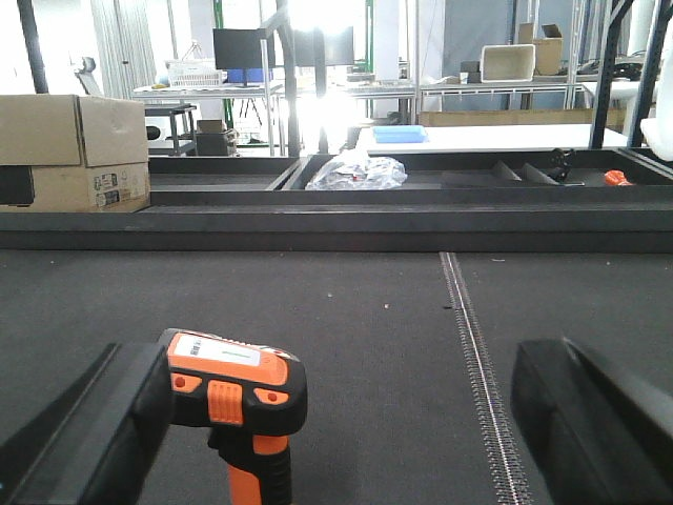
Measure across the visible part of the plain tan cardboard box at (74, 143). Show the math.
Physical size ≈ 21.7 cm
Endpoints: (74, 96), (74, 210)
Size in pixels = 210 - 96 = 114 px
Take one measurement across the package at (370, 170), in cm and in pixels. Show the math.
Physical size ≈ 28.1 cm
Endpoints: (320, 170), (404, 170)
Size in pixels = 404 - 320 = 84 px
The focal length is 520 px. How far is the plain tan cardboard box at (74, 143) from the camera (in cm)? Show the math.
Distance from the camera = focal length × physical size / size in pixels = 520 × 21.7 / 114 = 99.0 cm
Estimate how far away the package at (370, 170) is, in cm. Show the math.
Distance from the camera = focal length × physical size / size in pixels = 520 × 28.1 / 84 = 174.0 cm
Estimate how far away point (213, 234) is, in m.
0.986
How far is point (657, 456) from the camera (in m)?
0.078
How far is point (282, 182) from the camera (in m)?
1.596
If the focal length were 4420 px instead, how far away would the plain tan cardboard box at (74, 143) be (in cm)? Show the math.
Distance from the camera = focal length × physical size / size in pixels = 4420 × 21.7 / 114 = 841.4 cm
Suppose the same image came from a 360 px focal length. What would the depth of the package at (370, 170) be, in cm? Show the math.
Distance from the camera = focal length × physical size / size in pixels = 360 × 28.1 / 84 = 120.4 cm
